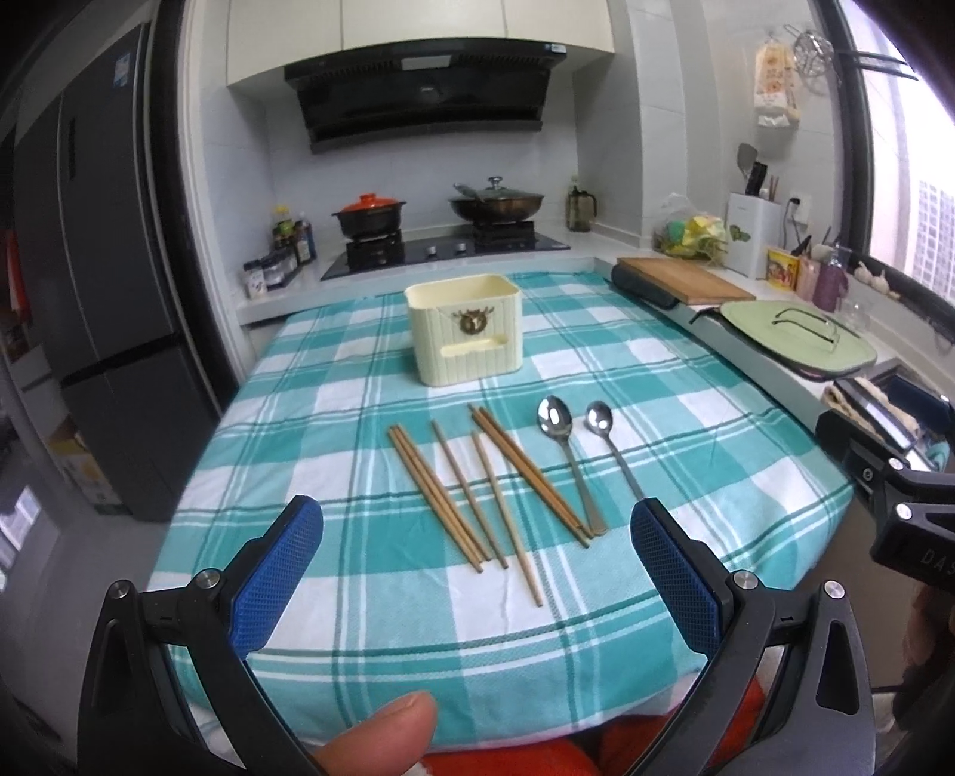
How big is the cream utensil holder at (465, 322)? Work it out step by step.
Physical size ≈ 15.5 cm
Edges: (412, 337), (520, 320)
Apparent size = √((520 - 412)² + (337 - 320)²) = 109 px
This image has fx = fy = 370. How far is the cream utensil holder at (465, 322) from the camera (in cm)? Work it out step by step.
Depth = focal length · physical size / apparent size = 370 · 15.5 / 109 = 52.6 cm
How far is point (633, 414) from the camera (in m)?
0.452
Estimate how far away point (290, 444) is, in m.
0.449
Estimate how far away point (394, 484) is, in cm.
38.5
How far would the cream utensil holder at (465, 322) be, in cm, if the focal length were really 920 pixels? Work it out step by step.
Depth = focal length · physical size / apparent size = 920 · 15.5 / 109 = 130.8 cm
